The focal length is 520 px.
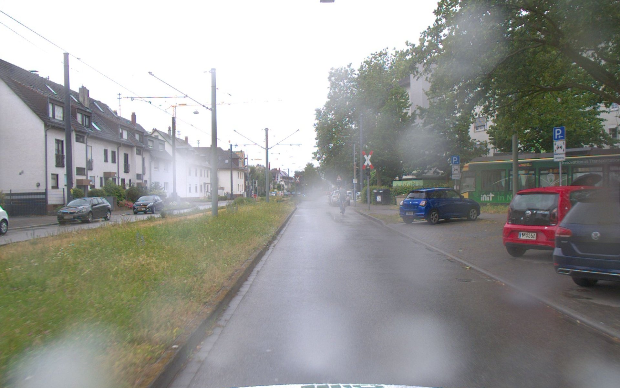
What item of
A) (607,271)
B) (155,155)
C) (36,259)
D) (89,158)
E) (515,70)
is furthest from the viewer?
(155,155)

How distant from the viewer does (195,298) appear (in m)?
6.50

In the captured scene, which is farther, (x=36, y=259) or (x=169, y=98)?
(x=169, y=98)

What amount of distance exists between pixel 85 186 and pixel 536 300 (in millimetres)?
46591

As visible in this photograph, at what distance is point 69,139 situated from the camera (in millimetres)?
38053

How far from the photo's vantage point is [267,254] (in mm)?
12612

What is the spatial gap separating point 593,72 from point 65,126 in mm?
39893

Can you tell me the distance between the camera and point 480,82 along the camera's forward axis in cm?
2471

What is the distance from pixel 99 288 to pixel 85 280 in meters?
0.55

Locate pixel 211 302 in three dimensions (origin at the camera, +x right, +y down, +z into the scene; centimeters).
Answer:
(-129, 133, 653)

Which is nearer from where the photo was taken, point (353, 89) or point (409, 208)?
point (409, 208)

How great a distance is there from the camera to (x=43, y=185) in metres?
41.2

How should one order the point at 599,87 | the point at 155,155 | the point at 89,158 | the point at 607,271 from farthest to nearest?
the point at 155,155
the point at 89,158
the point at 599,87
the point at 607,271

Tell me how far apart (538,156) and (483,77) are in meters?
8.07

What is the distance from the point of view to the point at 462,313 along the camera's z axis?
25.7m

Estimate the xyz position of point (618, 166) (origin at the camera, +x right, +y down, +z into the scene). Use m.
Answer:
(15.54, -1.20, 26.73)

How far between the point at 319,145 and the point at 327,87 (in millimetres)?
8133

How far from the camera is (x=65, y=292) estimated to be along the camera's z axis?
652 centimetres

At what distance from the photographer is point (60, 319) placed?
486 centimetres

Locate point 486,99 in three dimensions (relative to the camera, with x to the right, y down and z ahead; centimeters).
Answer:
(843, -430, 2571)

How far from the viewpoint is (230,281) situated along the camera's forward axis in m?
8.05

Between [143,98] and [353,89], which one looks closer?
[143,98]

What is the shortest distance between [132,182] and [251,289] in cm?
5673
